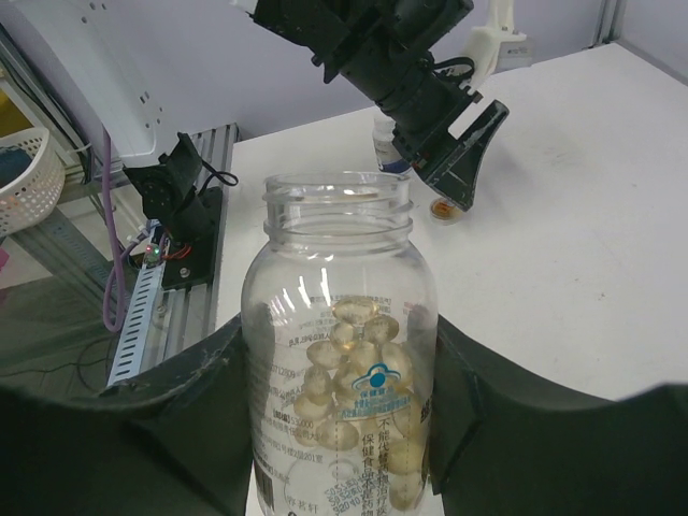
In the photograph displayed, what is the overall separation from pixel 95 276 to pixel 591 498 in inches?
46.07

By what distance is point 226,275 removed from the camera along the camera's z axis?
0.541 m

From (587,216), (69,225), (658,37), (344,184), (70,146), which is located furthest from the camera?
(69,225)

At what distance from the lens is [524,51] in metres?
0.394

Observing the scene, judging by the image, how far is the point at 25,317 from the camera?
3.271 feet

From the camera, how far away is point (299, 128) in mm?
759

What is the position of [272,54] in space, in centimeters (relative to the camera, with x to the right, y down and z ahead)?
(-13.1, -37.1, 74.7)

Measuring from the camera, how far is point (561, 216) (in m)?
0.488

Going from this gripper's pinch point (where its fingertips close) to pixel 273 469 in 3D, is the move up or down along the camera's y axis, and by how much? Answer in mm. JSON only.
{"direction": "down", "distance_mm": 34}

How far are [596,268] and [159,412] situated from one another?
0.470m

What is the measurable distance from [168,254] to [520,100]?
593mm

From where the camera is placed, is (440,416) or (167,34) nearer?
(440,416)

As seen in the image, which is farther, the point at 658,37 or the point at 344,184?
the point at 658,37

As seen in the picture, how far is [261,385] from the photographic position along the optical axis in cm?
10.1

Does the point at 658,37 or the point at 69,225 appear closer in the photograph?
the point at 658,37

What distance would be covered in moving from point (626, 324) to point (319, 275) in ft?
1.309

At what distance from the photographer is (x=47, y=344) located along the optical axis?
3.119ft

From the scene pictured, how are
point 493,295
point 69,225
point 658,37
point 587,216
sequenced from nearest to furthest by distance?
point 493,295 → point 587,216 → point 658,37 → point 69,225

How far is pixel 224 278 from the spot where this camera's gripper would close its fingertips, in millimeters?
418

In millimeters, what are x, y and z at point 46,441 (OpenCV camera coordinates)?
(-30, 18, 42)

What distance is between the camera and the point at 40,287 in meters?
0.989

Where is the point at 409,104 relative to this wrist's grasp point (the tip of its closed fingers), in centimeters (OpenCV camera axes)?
(6.0, -16.1, 23.4)

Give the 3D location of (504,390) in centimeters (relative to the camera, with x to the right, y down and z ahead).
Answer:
(2.8, 2.3, 7.3)

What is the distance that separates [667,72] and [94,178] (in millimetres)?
1005

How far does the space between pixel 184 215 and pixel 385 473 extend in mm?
518

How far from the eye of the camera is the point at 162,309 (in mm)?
530

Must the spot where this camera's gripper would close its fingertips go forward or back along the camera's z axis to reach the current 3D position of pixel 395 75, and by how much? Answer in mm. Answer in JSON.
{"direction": "forward", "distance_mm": 209}
